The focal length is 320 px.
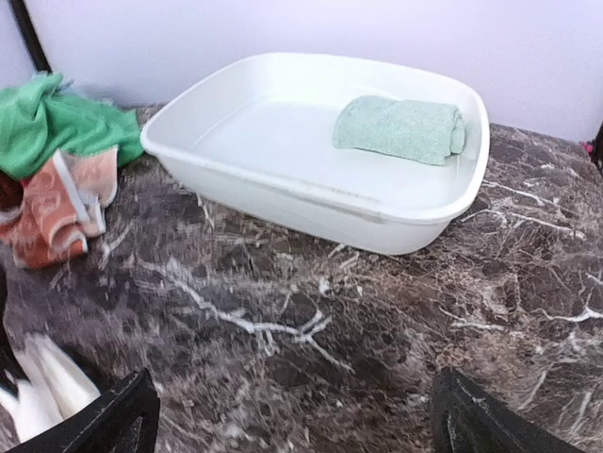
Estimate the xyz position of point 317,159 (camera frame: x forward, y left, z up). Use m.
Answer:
(0.376, -0.029, 0.079)

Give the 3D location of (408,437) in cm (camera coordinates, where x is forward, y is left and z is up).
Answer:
(18.0, -7.9, -14.4)

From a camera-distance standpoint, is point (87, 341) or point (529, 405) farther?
point (87, 341)

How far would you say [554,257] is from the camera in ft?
0.840

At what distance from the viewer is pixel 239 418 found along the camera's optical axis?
20.1cm

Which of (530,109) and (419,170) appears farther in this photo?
(530,109)

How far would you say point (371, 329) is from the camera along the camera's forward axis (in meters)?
0.239

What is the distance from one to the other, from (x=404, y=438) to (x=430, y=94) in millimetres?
383

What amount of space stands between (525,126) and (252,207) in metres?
0.476

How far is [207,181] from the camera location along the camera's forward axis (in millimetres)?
299

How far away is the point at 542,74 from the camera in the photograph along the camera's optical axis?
359 mm

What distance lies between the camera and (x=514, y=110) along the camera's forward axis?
42.1 centimetres

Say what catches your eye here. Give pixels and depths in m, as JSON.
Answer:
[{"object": "sage towel", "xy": [400, 127], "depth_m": 0.338}, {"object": "basin", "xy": [284, 189], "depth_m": 0.245}]

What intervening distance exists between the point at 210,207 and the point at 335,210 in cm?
16.2

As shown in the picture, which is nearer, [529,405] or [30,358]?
[529,405]

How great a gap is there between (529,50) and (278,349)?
20.50 inches

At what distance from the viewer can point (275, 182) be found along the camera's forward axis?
24.5 cm

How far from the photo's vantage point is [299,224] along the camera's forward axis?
0.287 m
